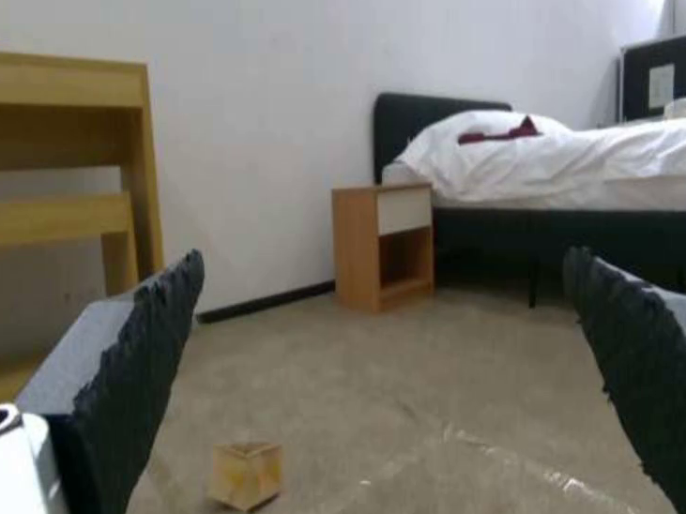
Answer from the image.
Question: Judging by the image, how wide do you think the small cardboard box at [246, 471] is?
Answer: 139 millimeters

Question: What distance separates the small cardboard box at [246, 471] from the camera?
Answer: 905 millimeters

